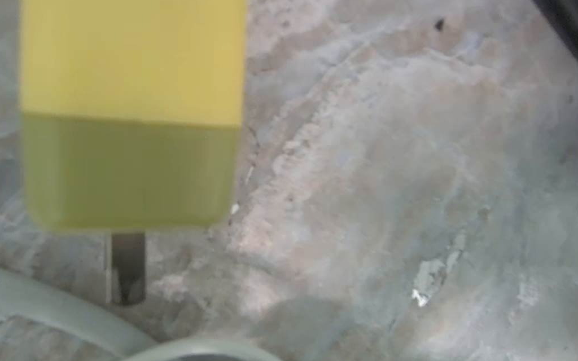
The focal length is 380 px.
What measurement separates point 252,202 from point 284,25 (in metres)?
0.041

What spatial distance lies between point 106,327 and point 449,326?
0.120 meters

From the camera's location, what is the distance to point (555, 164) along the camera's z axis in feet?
0.513

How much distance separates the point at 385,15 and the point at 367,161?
0.119 ft

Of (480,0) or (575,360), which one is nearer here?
(480,0)

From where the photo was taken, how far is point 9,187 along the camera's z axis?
69 mm

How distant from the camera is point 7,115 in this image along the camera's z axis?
0.066 m

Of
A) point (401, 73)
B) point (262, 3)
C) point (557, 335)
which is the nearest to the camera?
point (262, 3)

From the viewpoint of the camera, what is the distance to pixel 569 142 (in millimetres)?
157

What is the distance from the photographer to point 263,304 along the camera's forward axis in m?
0.106

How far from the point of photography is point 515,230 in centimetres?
15.5

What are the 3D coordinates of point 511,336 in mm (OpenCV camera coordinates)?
(87, 58, 170)

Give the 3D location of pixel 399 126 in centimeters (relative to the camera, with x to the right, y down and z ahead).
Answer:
(3.0, -1.5, 11.6)

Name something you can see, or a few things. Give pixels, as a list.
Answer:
- yellow charger (130, 39)

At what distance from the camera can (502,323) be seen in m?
0.166

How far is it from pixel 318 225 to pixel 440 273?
55 mm

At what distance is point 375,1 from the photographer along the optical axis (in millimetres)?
102

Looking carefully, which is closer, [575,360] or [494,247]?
[494,247]
